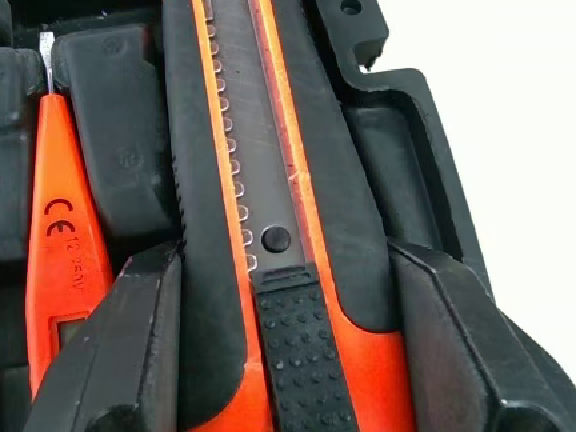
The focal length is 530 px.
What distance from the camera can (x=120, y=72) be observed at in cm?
11.3

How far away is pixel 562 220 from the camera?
13.8 cm

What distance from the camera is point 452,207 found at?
0.335ft

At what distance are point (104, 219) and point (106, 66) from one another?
0.116ft

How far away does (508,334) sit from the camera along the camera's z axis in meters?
0.072

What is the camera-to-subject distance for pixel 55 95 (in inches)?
4.45

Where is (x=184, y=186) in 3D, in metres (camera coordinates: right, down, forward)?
(-0.019, -0.006, 0.098)

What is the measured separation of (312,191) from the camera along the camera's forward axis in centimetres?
10.3

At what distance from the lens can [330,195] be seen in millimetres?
104

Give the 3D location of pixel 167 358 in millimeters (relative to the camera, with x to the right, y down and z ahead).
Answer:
(-19, 22, 81)

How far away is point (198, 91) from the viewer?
0.346ft

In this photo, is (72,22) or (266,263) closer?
(266,263)

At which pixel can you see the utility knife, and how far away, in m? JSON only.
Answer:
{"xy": [274, 244], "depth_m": 0.099}

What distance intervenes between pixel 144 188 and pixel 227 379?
4.2cm

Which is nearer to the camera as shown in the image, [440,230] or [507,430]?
[507,430]

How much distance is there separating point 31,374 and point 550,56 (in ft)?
0.511

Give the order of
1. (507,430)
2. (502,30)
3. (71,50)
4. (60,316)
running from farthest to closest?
(502,30), (71,50), (60,316), (507,430)

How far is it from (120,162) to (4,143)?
0.087 ft
